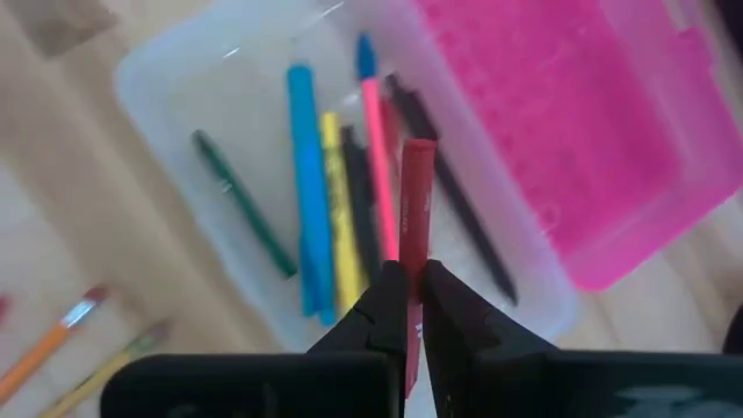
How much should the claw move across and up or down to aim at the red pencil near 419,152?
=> 0.1cm to the right, 3.7cm up
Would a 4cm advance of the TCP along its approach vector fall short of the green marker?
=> Yes
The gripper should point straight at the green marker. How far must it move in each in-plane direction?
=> 8.1cm to the left, 0.0cm up
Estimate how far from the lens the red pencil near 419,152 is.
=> 9.2cm
